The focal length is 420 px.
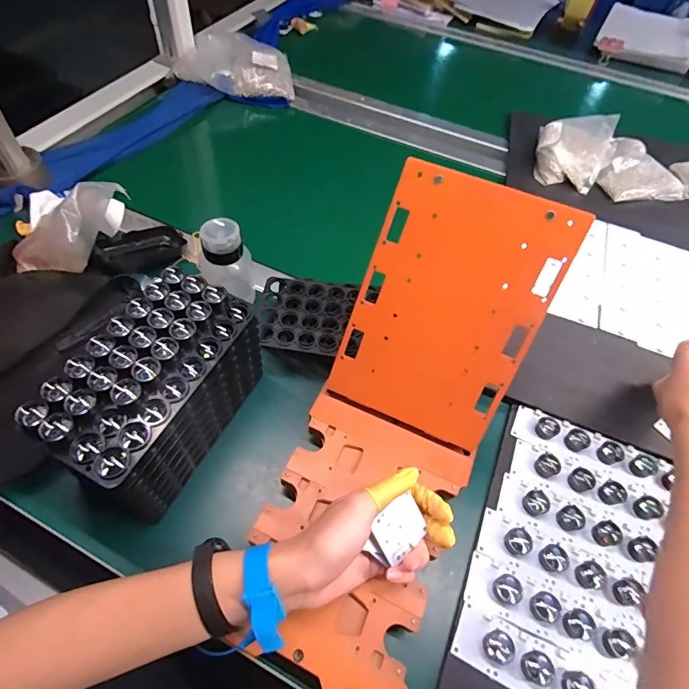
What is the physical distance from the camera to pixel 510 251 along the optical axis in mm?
369

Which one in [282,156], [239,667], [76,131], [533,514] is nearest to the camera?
[533,514]

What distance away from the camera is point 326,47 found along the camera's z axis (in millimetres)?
1177

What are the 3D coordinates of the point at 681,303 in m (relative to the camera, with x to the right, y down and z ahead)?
(0.458, -0.056, 0.600)

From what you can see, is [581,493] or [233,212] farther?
[233,212]

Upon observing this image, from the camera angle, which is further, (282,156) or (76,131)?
(282,156)

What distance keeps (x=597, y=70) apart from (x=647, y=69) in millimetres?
126

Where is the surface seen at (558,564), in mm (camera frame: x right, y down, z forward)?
(198, 204, 399)

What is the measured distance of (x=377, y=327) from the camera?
0.41 meters

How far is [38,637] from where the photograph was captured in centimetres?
27.8

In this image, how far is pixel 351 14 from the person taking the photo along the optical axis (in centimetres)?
113.8

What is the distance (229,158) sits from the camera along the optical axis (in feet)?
3.10

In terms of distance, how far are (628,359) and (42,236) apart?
2.460 feet

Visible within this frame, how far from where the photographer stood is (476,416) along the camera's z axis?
0.41 metres

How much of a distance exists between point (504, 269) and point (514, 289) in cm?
2.0

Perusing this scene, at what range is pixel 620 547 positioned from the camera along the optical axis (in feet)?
1.37

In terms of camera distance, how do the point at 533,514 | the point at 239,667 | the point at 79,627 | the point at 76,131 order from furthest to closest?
the point at 76,131, the point at 239,667, the point at 533,514, the point at 79,627

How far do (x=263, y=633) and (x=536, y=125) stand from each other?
94.0 cm

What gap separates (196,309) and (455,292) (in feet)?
0.77

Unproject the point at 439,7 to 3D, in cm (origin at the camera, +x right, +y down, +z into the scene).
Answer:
(24.7, -88.5, 113.1)

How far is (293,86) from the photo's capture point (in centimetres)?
83.3

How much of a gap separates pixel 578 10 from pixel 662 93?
0.972 feet

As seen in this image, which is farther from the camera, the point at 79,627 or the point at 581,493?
the point at 581,493
